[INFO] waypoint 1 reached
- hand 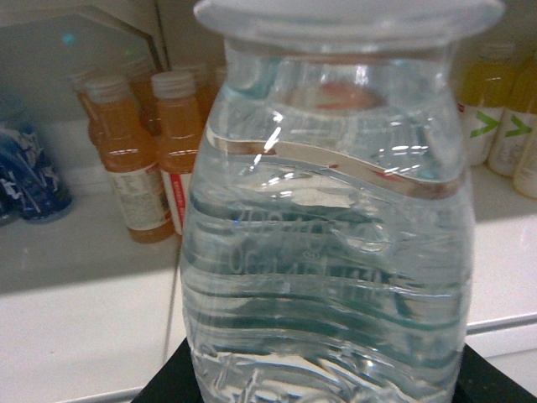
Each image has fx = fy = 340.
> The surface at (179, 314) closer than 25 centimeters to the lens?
no
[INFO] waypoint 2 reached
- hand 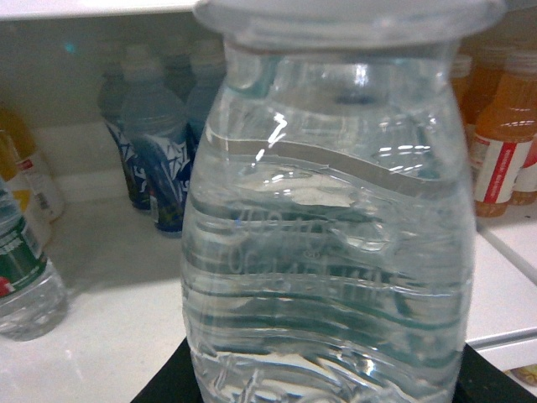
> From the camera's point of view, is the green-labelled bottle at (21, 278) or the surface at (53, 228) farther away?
the surface at (53, 228)
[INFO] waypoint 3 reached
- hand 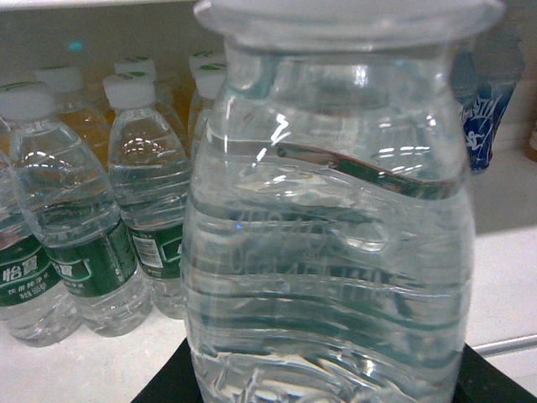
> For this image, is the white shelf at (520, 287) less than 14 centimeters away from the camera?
no
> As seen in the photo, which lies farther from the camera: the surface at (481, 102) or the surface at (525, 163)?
the surface at (525, 163)
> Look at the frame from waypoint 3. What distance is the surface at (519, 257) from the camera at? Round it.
approx. 38 centimeters
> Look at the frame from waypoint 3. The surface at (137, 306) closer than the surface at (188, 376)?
no
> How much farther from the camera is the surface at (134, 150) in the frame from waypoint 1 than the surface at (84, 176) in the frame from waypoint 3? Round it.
12 centimeters
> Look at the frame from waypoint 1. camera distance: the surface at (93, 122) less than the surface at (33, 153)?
yes
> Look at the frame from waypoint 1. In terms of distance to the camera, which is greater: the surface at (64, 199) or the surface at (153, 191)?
the surface at (64, 199)
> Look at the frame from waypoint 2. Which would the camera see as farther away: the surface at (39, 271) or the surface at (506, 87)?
the surface at (506, 87)
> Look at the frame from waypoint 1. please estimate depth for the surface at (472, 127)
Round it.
approx. 52 centimeters
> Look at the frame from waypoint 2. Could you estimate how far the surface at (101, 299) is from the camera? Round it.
approx. 36 centimeters
